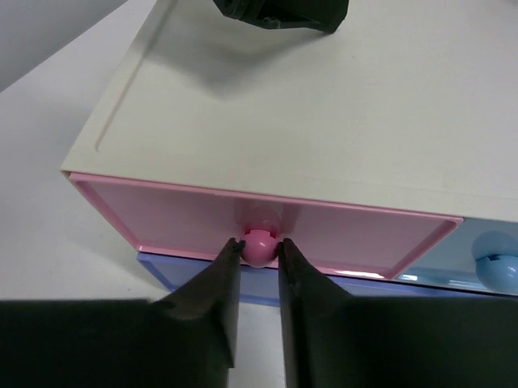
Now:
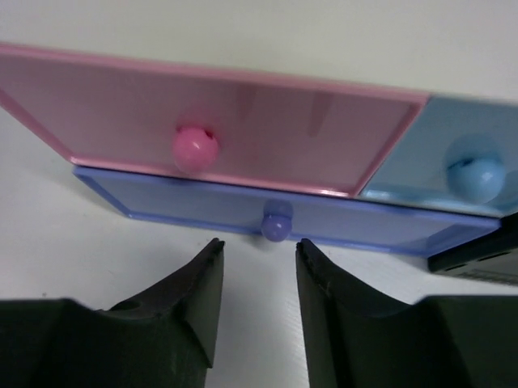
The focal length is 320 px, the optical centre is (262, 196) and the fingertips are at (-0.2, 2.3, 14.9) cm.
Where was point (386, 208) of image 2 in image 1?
[416, 287]
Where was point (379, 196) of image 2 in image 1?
[411, 279]
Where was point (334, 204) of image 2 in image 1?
[369, 285]
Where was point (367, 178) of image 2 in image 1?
[405, 267]
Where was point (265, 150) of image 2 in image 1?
[317, 245]
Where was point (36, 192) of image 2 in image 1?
[87, 268]
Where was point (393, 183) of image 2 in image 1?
[424, 266]
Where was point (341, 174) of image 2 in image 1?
[379, 262]
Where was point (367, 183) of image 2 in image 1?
[404, 270]
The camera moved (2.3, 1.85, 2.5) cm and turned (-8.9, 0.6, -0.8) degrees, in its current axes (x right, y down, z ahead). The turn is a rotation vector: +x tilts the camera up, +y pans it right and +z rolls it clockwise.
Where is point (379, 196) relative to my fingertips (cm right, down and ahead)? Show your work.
Same point in image 1: (411, 279)
Lens distortion: small
With the camera's turn undone = (411, 279) rotated by (8.9, -0.6, 0.8) degrees = (402, 229)
Disparity in y = 229 - 196 = 33 px
Pixels from centre = 229 - 196 = 33 px
Depth = (focal length × move down - pixels from centre × move ahead) / disparity = (320 × 1.85 - 33 × 2.5) / 33 = (592 - 82.5) / 33 = 509.5 / 33 = 15.4 cm
Right of the camera = (x - centre x) × depth / focal length = (379 - 262) × 15.4 / 320 = 5.6 cm
Down from the camera = (y - centre y) × depth / focal length = (196 - 196) × 15.4 / 320 = 0.0 cm
From the fingertips = (right, down, depth) - fingertips = (5.6, 0.0, 15.4) - (-0.2, 2.3, 14.9) = (5.8, -2.3, 0.5) cm
Between the fingers? no
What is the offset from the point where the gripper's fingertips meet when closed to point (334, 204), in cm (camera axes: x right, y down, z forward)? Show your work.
Same point in image 1: (369, 285)
Lens distortion: small
With the camera's turn undone = (369, 285) rotated by (8.9, -0.6, 0.8) degrees = (361, 234)
Disparity in y = 234 - 204 = 30 px
Pixels from centre = 234 - 196 = 38 px
Depth = (focal length × move down - pixels from centre × move ahead) / disparity = (320 × 1.85 - 38 × 2.5) / 30 = (592 - 95) / 30 = 497 / 30 = 16.6 cm
Right of the camera = (x - centre x) × depth / focal length = (334 - 262) × 16.6 / 320 = 3.7 cm
Down from the camera = (y - centre y) × depth / focal length = (204 - 196) × 16.6 / 320 = 0.4 cm
From the fingertips = (right, down, depth) - fingertips = (3.7, 0.4, 16.6) - (-0.2, 2.3, 14.9) = (3.9, -1.9, 1.7) cm
Between the fingers? no
